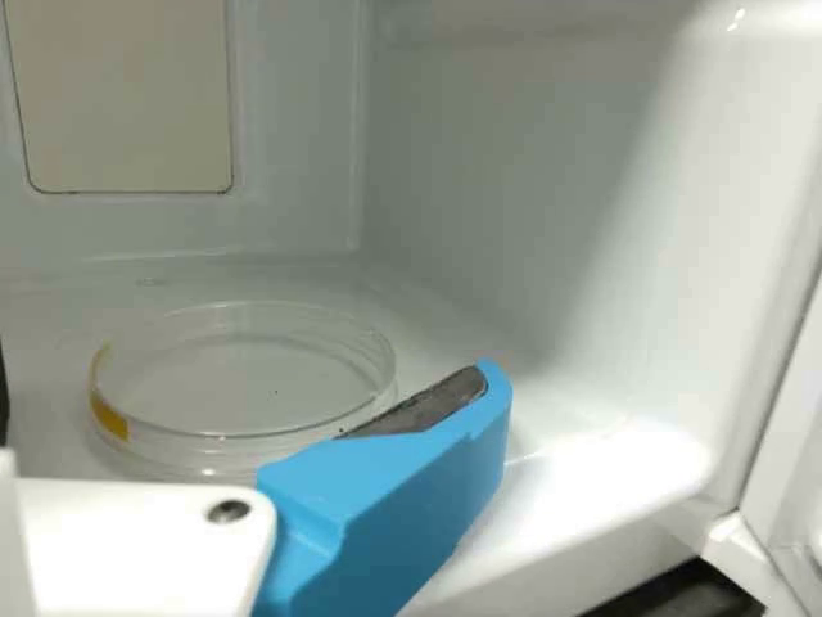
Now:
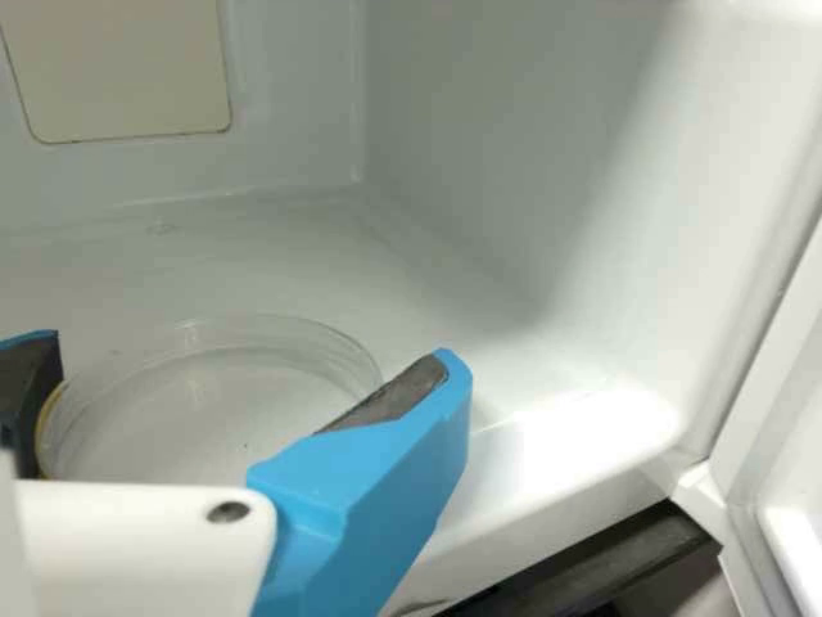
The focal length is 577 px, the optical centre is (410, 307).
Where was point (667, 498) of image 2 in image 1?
[698, 556]
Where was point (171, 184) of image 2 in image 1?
[165, 243]
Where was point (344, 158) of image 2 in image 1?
[340, 228]
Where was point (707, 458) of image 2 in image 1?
[736, 508]
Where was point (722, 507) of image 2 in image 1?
[761, 559]
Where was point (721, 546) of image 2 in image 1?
[764, 607]
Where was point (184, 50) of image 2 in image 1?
[192, 113]
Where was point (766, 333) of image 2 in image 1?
[792, 357]
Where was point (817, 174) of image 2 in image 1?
out of view
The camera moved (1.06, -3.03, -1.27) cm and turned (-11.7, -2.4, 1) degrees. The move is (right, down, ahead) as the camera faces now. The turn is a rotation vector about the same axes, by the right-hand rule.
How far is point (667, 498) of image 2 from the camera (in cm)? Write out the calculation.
In image 1: (698, 556)
Lens distortion: small
Corrected for the turn = (698, 556) rotated by (11.7, 2.4, -1) degrees = (713, 425)
Parallax in y = 425 - 498 = -73 px
Pixels from centre = 425 - 307 = 118 px
Depth = (focal length × move down - pixels from centre × move ahead) / parallax = (577 × (-3.03) - 118 × (-1.27)) / (-73) = (-1748.31 - (-149.86)) / (-73) = -1598.45 / (-73) = 21.9 cm
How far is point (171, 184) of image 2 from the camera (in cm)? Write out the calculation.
In image 1: (165, 243)
Lens distortion: small
Corrected for the turn = (165, 243) rotated by (11.7, 2.4, -1) degrees = (181, 126)
Parallax in y = 126 - 184 = -58 px
Pixels from centre = 126 - 307 = -181 px
Depth = (focal length × move down - pixels from centre × move ahead) / parallax = (577 × (-3.03) - (-181) × (-1.27)) / (-58) = (-1748.31 - 229.87) / (-58) = -1978.18 / (-58) = 34.1 cm
